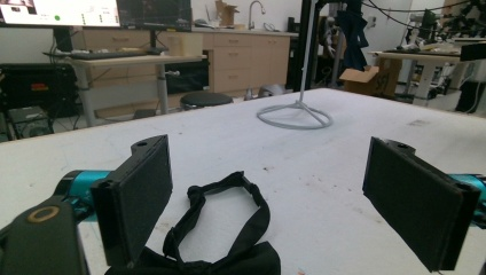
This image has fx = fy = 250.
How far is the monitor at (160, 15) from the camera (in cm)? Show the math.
True size ~ 49.2 cm
Endpoints: (119, 15), (190, 15)
Apparent size = 190 - 119 = 71 px
Depth = focal length * true size / apparent size = 250 * 49.2 / 71 = 173.2 cm
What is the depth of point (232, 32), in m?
2.890
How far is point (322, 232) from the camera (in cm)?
19.2
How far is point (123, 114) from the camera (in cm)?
248.4
